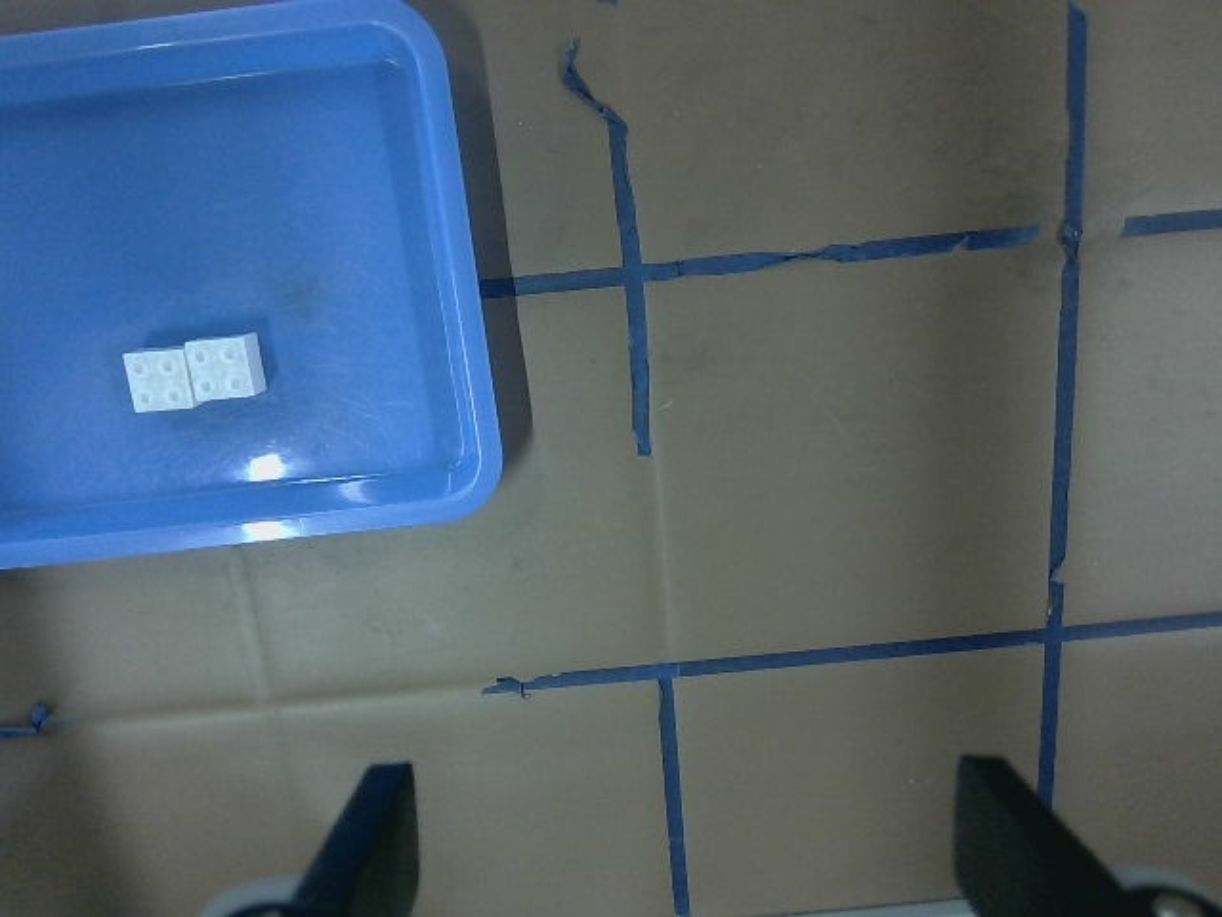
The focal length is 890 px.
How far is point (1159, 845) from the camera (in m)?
0.577
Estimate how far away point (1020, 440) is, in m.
0.505
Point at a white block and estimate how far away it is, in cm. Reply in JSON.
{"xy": [226, 363], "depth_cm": 46.8}
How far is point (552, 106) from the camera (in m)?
0.454
